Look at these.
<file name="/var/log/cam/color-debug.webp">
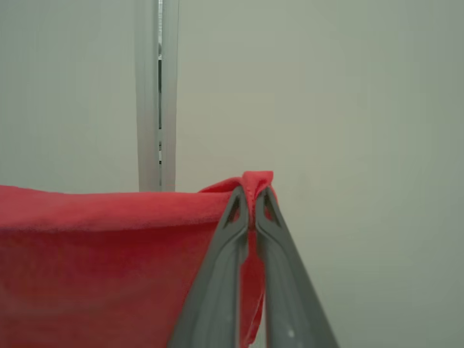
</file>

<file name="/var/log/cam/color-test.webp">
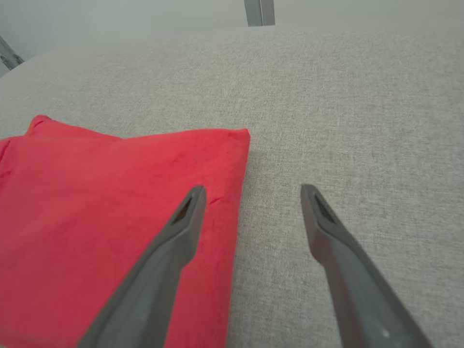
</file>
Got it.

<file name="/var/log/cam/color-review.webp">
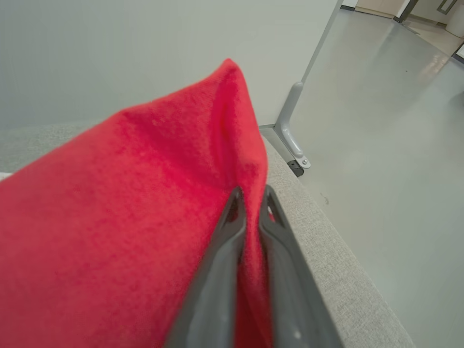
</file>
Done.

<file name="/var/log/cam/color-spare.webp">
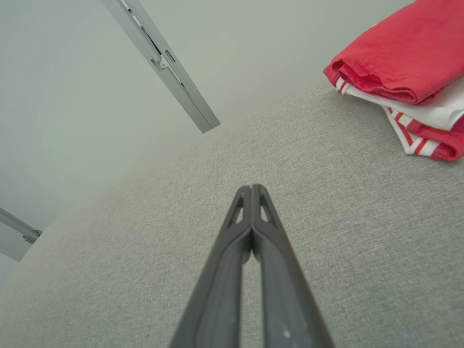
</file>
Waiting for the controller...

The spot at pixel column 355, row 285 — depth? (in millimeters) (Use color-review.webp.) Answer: Maybe 205 millimetres.
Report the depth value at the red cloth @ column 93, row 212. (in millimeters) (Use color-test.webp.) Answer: Roughly 143 millimetres.
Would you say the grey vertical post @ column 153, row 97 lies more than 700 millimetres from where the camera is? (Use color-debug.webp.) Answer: no
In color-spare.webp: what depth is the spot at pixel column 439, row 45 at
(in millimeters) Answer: 174 millimetres, roughly.
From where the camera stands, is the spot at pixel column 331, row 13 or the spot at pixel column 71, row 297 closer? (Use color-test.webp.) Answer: The spot at pixel column 71, row 297 is the nearer one.
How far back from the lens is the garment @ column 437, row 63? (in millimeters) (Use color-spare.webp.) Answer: Roughly 162 millimetres from the viewpoint.
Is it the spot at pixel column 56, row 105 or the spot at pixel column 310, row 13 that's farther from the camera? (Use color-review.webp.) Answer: Farther: the spot at pixel column 310, row 13
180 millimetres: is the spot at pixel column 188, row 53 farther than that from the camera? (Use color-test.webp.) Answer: yes
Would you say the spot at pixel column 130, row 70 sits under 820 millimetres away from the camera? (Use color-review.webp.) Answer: yes
